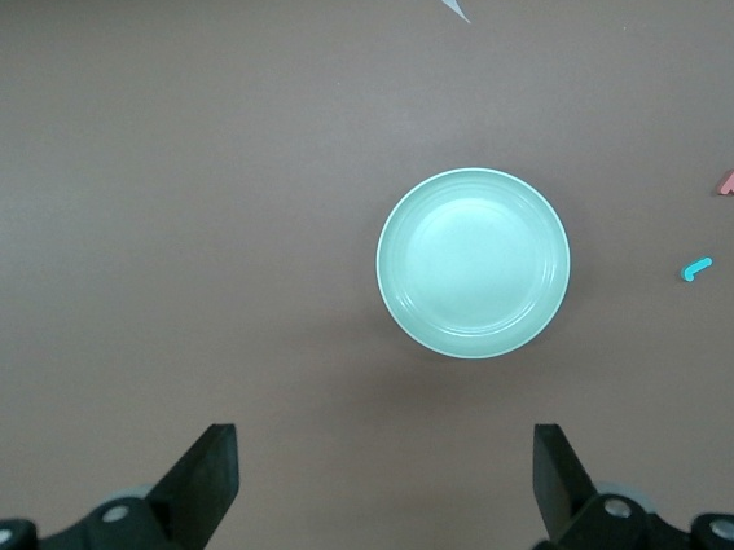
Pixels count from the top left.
### How much space is there between your fingertips and the green plate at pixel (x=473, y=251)? Reply in plain English.
378 millimeters, roughly.

